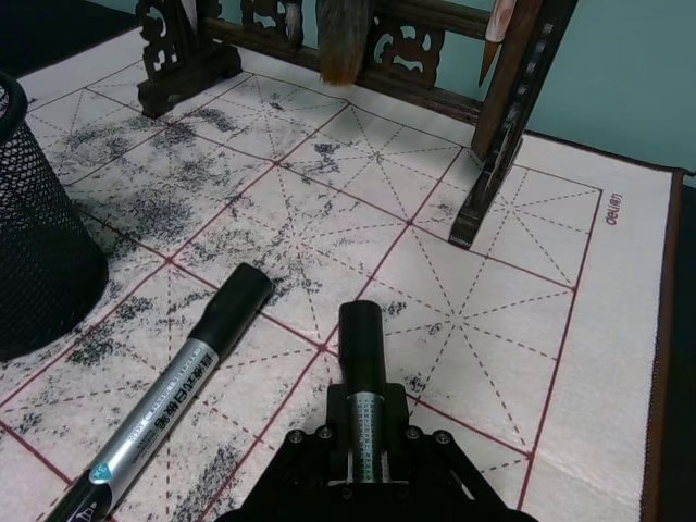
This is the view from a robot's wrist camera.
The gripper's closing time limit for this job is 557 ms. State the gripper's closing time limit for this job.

557 ms

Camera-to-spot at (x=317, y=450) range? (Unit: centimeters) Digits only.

13.6

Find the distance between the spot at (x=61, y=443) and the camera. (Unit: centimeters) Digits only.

17.3

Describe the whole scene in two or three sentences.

A white practice mat with red grid lines, dashed guide lines and dark ink-like specks covers a table. A silver and black marker lies on it near a black mesh container, while a gripper at the bottom holds another black-capped marker. At the back, a dark carved wooden stand holds hanging brushes in front of a blue-green surface.

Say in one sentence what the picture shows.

A gripper holds a marker over a gridded calligraphy mat, with another marker, a mesh container and a wooden brush stand nearby.

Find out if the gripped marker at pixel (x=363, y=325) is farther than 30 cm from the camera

No

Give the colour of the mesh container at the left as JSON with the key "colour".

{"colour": "black"}

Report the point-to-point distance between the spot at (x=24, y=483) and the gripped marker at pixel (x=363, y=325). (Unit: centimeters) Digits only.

14.4

